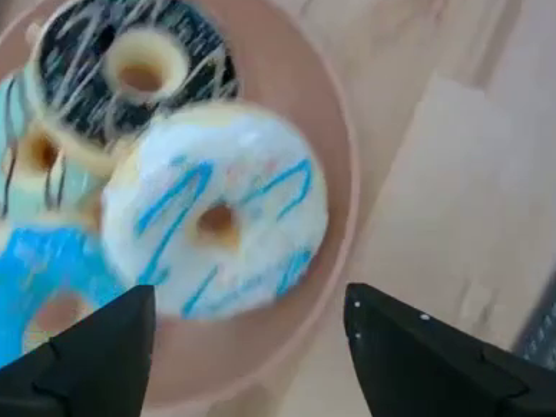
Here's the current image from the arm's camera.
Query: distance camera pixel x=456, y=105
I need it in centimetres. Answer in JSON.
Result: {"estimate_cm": 19.0}
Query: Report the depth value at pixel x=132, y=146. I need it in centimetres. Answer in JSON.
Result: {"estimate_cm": 15.7}
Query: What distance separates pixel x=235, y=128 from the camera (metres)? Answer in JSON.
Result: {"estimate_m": 0.144}
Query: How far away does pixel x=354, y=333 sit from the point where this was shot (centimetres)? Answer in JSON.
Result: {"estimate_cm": 10.2}
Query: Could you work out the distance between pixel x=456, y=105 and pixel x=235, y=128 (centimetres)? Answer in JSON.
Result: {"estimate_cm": 9.4}
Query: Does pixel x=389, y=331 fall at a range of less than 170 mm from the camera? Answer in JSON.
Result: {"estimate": true}
